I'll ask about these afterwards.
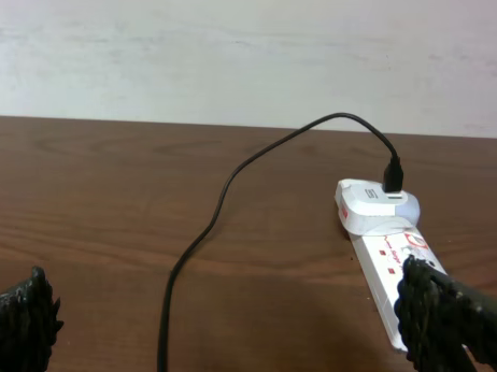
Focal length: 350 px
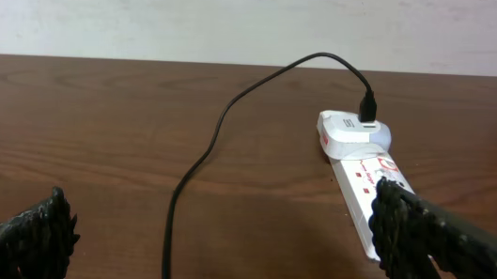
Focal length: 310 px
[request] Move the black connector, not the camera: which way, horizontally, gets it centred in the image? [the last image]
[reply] left
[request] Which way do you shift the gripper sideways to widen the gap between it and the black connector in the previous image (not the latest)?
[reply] left
